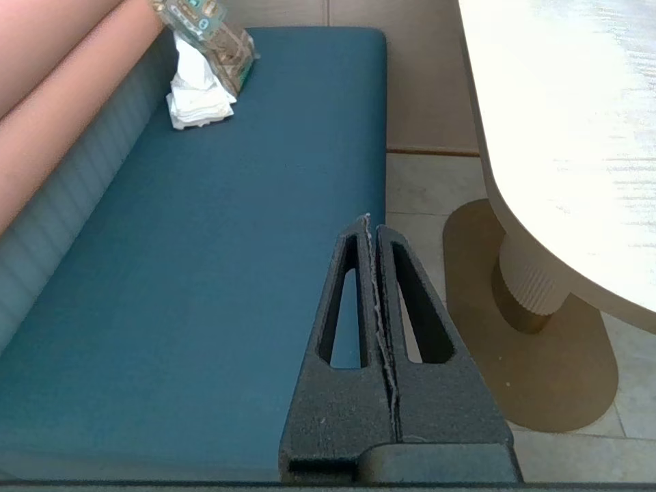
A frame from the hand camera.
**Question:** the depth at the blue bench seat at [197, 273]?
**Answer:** Somewhere near 0.678 meters.

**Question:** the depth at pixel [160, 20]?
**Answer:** Somewhere near 0.895 meters.

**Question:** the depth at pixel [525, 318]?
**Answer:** Somewhere near 1.077 meters.

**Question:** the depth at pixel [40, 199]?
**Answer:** Somewhere near 0.674 meters.

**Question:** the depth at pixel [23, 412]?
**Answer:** Somewhere near 0.551 meters.

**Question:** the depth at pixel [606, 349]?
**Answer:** Somewhere near 1.091 meters.

